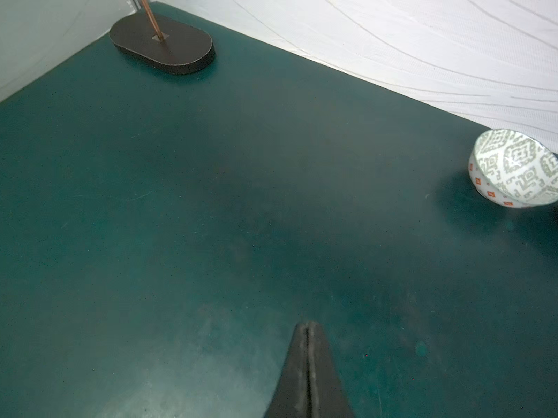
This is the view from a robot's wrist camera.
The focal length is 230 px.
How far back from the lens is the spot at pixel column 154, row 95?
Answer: Close to 45.8 centimeters.
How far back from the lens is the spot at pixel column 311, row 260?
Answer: Close to 31.0 centimeters.
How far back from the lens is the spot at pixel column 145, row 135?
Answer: Close to 41.5 centimeters.
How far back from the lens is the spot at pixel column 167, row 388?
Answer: Close to 25.9 centimeters.
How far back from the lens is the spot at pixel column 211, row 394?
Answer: Close to 25.4 centimeters.
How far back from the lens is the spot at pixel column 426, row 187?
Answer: Close to 35.3 centimeters.
